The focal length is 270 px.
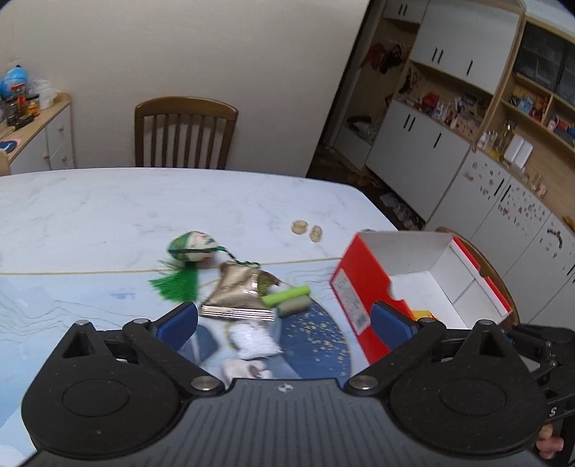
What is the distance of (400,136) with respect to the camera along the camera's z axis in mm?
2274

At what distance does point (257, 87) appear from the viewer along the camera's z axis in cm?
111.4

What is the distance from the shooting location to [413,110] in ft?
6.87

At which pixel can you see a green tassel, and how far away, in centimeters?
(176, 286), 35.0 centimeters

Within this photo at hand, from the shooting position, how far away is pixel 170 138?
3.519 feet

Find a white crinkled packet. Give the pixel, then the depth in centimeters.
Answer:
(253, 338), 30.4 centimeters

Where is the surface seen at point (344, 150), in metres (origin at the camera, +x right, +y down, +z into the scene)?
(0.712, -1.061, 3.052)

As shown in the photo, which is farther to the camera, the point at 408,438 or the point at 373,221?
the point at 373,221

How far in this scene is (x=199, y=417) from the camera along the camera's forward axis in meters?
0.05

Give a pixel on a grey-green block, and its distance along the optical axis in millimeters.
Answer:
(295,305), 365 millimeters

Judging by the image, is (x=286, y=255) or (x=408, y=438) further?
(x=286, y=255)

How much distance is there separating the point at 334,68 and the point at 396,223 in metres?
1.59

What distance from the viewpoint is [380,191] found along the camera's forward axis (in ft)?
8.92

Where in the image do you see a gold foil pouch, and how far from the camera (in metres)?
(239, 293), 0.331 metres

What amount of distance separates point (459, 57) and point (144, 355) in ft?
8.55

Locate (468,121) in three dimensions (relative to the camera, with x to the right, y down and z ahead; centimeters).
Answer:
(159.3, -102.0, 178.3)

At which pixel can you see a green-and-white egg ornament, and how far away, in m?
[194,246], 0.353 m

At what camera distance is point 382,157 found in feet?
8.28

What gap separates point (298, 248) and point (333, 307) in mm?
132

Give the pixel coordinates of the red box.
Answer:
(356, 287)

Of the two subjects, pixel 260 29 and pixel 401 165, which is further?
pixel 401 165

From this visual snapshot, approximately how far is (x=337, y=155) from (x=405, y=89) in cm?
116.7

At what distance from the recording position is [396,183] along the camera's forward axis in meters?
2.40
